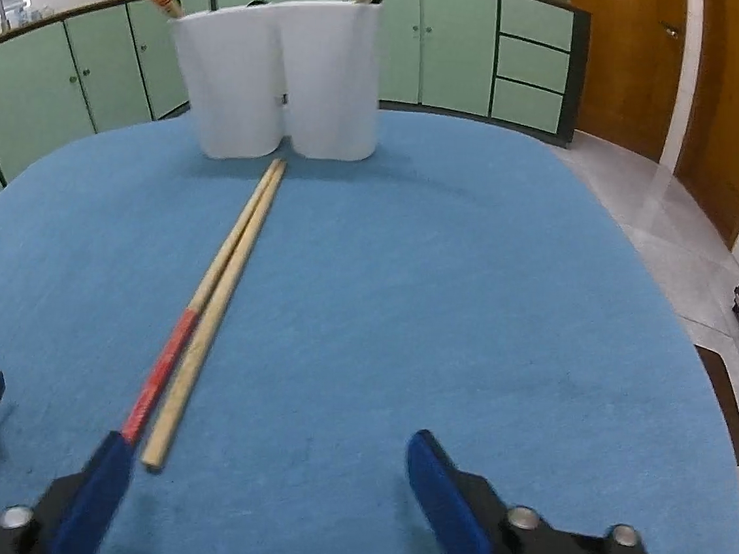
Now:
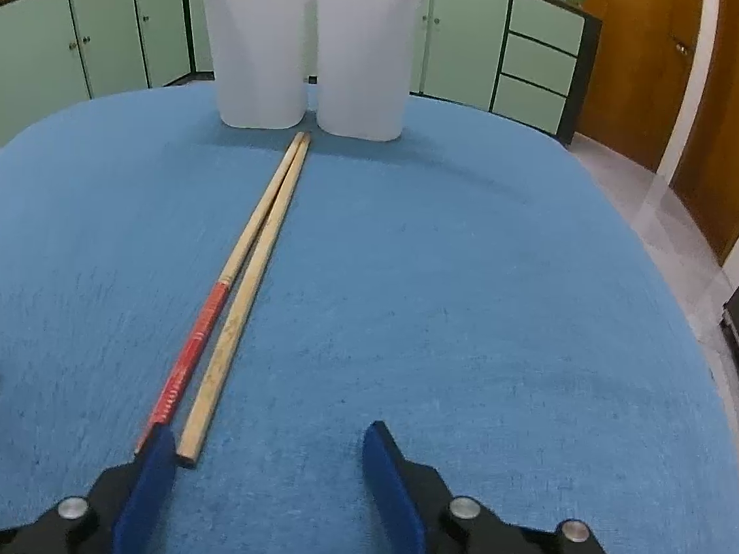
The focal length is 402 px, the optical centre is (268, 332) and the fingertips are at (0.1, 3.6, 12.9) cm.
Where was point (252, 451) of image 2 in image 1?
[211, 458]
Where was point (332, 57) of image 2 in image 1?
[300, 83]
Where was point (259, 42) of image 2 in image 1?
[229, 75]
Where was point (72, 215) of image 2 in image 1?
[65, 252]
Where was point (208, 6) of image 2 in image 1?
[177, 46]
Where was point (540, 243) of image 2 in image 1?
[511, 250]
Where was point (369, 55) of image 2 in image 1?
[334, 78]
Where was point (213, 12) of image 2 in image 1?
[183, 51]
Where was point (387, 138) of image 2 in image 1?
[360, 157]
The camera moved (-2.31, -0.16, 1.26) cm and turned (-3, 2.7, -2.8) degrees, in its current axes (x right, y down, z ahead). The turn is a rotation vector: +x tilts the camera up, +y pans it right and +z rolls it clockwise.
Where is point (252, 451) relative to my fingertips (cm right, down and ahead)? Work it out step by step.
Match in image 1: (211, 458)
Lens distortion: small
Without the rotation = (211, 458) rotated by (3, -2.7, 2.8) degrees = (187, 433)
Disparity in x = 187 − 252 = -65 px
Pixels from centre = 187 − 268 = -81 px
Depth = (focal length × move right − pixels from centre × move ahead) / disparity = (402 × (-2.31) − (-81) × 1.26) / (-65) = (-928.62 − (-102.06)) / (-65) = -826.56 / (-65) = 12.7 cm
Right of the camera = (x − centre x) × depth / focal length = (252 − 268) × 12.7 / 402 = -0.5 cm
Down from the camera = (y − centre y) × depth / focal length = (451 − 332) × 12.7 / 402 = 3.8 cm
Offset = (right, down, depth) − fingertips = (-0.5, 3.8, 12.7) − (0.1, 3.6, 12.9) = (-0.6, 0.2, -0.2) cm
Between the fingers? yes
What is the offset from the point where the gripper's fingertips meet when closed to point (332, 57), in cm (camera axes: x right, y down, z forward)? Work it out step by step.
Match in image 1: (300, 83)
Lens distortion: too large to triangulate
Depth by eye ≈ 21.9 cm
Right of the camera ≈ 4.3 cm
Down from the camera ≈ -18.3 cm
Offset = (right, down, depth) − fingertips = (4.3, -18.3, 21.9) − (0.1, 3.6, 12.9) = (4.2, -21.9, 9.0) cm
Between the fingers? no
